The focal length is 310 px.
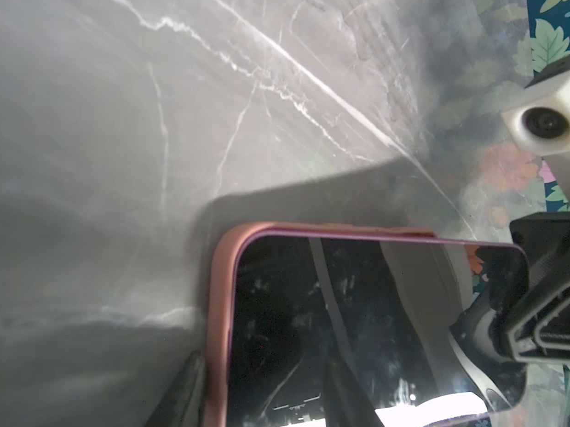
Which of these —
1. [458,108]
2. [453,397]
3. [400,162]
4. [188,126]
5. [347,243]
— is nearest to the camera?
[188,126]

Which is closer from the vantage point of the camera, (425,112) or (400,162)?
(400,162)

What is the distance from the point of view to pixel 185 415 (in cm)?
7.0

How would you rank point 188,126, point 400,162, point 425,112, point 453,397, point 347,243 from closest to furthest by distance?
point 188,126 < point 347,243 < point 453,397 < point 400,162 < point 425,112

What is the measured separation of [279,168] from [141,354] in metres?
0.076

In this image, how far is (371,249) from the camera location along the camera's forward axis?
125 millimetres

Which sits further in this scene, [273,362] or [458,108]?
[458,108]

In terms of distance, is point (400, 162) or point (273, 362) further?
point (400, 162)

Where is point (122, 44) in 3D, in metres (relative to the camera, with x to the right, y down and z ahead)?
(-0.047, -0.045, 0.083)

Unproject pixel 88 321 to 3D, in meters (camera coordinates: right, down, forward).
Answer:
(-0.051, 0.026, 0.079)

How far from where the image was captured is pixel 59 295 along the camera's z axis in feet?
0.244

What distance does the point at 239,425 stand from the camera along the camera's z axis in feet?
0.301

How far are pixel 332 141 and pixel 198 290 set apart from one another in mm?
88

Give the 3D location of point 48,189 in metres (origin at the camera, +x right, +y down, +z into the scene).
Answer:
(-0.058, -0.006, 0.072)

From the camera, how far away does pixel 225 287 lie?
0.095 m

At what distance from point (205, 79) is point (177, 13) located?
20 mm

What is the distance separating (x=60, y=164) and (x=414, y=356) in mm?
141

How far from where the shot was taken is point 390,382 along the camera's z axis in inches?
4.94

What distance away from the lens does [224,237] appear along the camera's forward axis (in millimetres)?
104

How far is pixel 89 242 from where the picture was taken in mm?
79

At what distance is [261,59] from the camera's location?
0.384 feet

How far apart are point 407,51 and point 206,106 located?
0.158 meters
